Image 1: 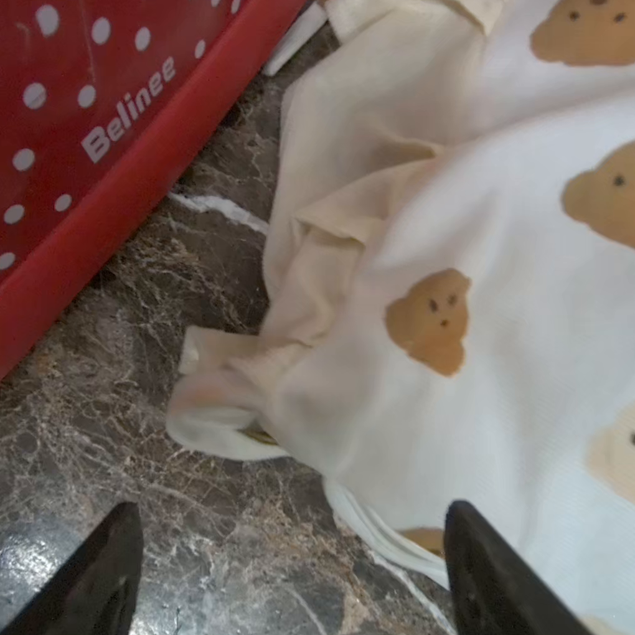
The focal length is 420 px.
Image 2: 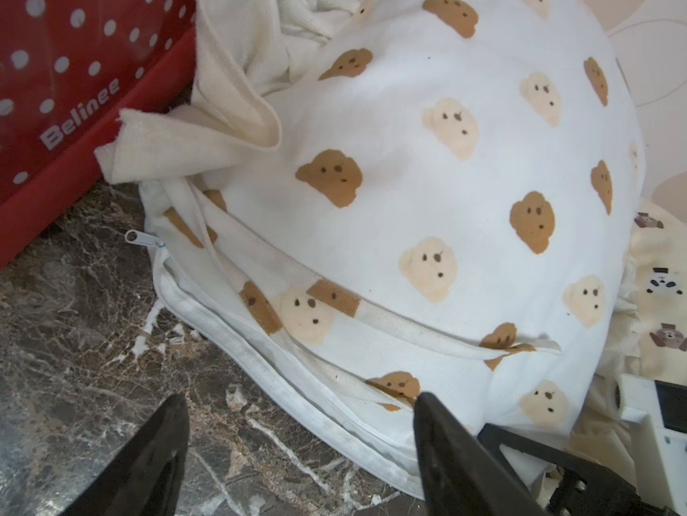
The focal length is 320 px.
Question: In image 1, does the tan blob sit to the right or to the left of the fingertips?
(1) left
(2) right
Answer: 2

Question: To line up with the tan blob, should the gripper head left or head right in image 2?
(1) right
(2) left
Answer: 1

